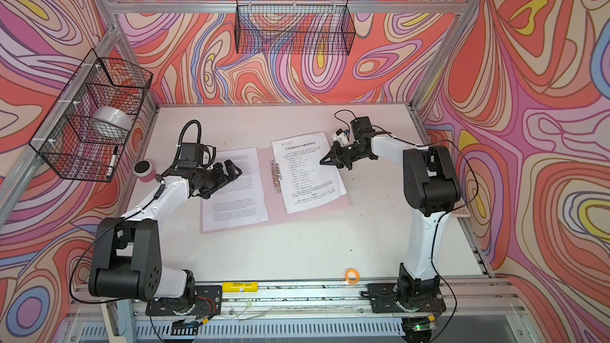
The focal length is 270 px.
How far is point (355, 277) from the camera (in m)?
0.78
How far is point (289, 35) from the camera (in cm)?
104.2
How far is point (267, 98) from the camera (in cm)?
126.0
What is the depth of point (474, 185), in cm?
90.6
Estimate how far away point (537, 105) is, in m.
0.69
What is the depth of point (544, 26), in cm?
67.4
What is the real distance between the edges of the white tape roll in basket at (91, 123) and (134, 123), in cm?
9.8
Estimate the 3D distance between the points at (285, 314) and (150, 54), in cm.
100.7
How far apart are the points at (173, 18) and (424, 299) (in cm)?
113.9
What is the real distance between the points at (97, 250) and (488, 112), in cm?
105.7
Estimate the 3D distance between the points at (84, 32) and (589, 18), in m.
1.26
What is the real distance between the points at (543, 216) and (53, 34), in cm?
131.8
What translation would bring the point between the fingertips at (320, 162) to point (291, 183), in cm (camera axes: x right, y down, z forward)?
-11.1, 7.4, -2.8
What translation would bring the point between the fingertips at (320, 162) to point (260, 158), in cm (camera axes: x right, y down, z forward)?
-22.3, -1.1, 3.2
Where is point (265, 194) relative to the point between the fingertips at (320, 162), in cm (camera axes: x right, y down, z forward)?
-20.2, 10.5, -6.1
